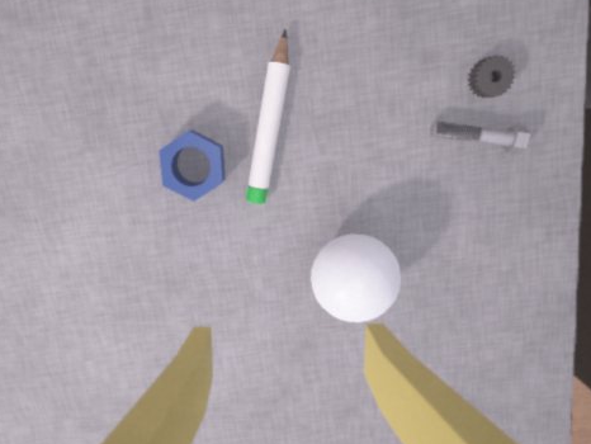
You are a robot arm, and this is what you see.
- From the camera, how far is the bolt at (x=483, y=135) (cm)?
- 29.9 centimeters
- Calculate the distance from the nut at (x=174, y=173) to point (x=497, y=193). Report lengths in cm.
- 21.6 centimeters
- Find the distance between the gear at (x=499, y=76) and the camera. Report lengths in cm.
- 29.6 centimeters
- So how far is the ball at (x=355, y=278) from the gear at (x=499, y=76) (cm)?
- 15.3 centimeters
- What's the camera depth reading for the ball at (x=355, y=278) (cm)?
- 27.1 centimeters
